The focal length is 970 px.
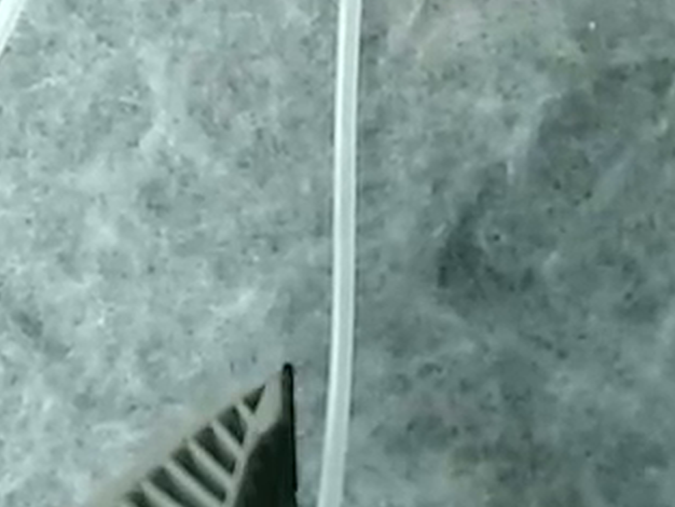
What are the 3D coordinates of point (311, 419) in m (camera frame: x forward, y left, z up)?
(0.132, 0.004, -0.023)

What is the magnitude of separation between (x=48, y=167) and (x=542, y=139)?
2.75 inches

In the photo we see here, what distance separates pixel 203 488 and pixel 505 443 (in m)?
0.044

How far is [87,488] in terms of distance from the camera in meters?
0.139

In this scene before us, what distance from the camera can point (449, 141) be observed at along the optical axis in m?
0.130

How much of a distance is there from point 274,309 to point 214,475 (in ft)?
0.112

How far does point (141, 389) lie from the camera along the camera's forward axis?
138 millimetres

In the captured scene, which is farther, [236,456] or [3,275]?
[3,275]

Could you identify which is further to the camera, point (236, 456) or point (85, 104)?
point (85, 104)

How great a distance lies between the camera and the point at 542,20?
0.129 meters

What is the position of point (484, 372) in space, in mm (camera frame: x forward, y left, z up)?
(128, -19, -16)

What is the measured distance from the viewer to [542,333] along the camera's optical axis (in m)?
0.126

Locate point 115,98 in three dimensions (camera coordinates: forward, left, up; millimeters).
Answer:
(141, 31, 22)

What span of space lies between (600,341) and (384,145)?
0.128 ft

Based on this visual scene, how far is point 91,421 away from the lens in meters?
0.140

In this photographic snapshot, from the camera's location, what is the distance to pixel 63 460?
0.141 meters

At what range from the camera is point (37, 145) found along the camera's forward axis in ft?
0.470

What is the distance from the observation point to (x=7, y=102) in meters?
0.145

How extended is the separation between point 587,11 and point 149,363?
7.7 centimetres

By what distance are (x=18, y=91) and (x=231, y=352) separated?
49 mm
